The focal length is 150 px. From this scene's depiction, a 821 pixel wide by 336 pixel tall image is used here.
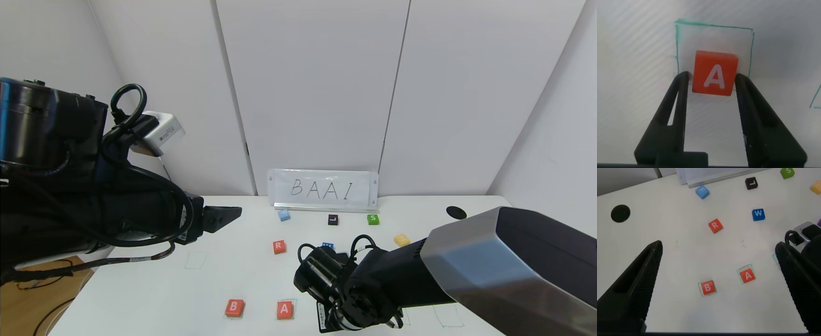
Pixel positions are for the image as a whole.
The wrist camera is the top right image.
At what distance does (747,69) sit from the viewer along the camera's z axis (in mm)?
123

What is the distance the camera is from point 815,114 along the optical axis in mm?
144

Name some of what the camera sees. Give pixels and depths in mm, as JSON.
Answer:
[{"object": "block", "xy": [712, 73], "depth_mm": 108}]

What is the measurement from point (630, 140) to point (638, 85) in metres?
0.064

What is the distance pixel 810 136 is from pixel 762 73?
0.285 ft

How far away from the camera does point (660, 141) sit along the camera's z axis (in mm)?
68

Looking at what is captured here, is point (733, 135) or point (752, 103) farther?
point (733, 135)

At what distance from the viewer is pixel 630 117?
0.449 ft

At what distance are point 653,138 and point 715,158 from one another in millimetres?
112

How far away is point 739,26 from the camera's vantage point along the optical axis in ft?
0.360

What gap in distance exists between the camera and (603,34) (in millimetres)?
107

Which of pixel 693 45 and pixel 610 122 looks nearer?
pixel 693 45

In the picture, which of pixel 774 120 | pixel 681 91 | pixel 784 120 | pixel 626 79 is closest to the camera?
pixel 774 120

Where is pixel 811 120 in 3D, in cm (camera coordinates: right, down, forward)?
(9.5, 3.4, 14.6)

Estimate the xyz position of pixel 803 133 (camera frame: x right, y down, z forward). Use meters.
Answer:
(0.092, 0.049, 0.153)

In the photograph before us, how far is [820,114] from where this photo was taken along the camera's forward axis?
0.472 ft

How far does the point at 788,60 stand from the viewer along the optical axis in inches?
4.80

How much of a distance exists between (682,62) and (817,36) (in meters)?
0.102
